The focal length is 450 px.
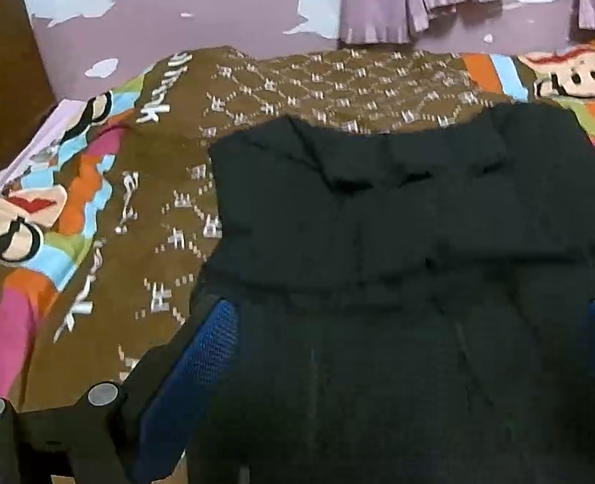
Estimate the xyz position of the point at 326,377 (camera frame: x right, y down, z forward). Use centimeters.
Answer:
(1.8, 10.2, 32.2)

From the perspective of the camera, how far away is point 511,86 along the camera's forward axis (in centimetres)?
90.5

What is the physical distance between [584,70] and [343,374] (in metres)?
1.071

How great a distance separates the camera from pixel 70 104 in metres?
1.229

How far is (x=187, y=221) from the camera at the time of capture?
548 mm

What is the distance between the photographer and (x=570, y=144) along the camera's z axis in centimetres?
50.7

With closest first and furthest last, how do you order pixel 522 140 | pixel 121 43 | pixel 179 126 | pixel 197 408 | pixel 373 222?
pixel 197 408 < pixel 373 222 < pixel 522 140 < pixel 179 126 < pixel 121 43

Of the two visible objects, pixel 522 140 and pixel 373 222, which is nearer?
pixel 373 222

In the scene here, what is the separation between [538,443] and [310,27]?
1191 millimetres

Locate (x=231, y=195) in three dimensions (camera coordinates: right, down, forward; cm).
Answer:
(-7.9, -5.3, 51.9)

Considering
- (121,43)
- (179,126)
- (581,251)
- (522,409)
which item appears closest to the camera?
(522,409)

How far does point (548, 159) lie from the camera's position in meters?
0.500

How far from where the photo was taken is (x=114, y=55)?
1206mm

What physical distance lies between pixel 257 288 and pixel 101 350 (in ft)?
0.594

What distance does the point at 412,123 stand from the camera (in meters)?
0.683

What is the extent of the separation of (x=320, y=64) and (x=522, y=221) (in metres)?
0.786

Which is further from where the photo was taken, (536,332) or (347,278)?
(347,278)

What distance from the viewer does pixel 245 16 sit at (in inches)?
44.93

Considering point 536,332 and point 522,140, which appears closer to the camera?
point 536,332

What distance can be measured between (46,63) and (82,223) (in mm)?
879

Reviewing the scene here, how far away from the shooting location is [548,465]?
0.727 feet

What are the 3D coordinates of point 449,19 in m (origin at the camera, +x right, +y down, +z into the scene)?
(0.424, -0.646, 1.115)

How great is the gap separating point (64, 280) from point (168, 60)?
2.183 feet
